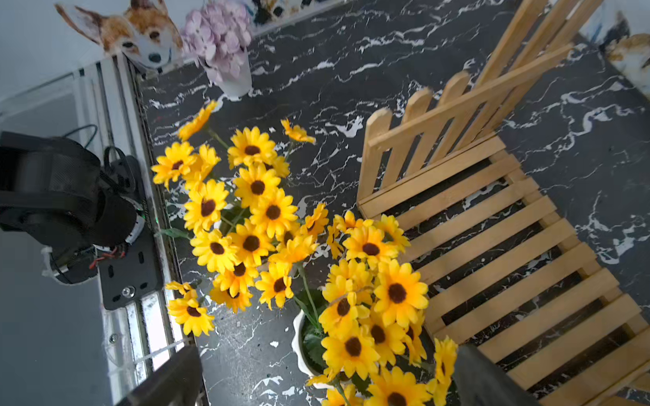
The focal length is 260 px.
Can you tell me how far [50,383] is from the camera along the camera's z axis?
30.1 cm

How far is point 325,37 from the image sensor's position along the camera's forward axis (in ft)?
1.508

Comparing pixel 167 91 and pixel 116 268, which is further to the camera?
pixel 167 91

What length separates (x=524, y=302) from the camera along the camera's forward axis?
11.44 inches

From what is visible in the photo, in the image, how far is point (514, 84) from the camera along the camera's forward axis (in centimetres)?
24.2

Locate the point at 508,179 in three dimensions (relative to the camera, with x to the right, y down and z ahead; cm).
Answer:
(23.7, -2.7, 33.6)

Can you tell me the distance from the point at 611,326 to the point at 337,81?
0.443 m

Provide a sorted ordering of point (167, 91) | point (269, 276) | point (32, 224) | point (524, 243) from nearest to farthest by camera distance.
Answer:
point (269, 276)
point (32, 224)
point (524, 243)
point (167, 91)

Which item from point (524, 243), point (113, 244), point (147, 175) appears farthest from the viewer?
point (147, 175)

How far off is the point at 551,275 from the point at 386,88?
316 millimetres

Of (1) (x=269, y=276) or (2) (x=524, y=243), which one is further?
(2) (x=524, y=243)

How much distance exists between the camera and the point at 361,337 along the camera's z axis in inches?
6.41

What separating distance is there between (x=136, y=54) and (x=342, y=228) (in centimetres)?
53.9

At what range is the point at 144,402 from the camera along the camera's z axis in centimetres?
7.4

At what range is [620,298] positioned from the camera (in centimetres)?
27.5

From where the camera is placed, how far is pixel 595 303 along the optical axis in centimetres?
28.4

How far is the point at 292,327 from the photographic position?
1.007 feet

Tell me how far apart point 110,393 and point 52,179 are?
0.227 metres

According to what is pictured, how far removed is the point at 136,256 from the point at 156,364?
0.414ft

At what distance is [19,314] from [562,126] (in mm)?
764

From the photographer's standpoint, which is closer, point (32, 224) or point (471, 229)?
point (32, 224)

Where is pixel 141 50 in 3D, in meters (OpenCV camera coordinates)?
(-0.338, -0.263, 0.494)

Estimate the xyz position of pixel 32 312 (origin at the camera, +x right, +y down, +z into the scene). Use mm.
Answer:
(-369, 129, 331)
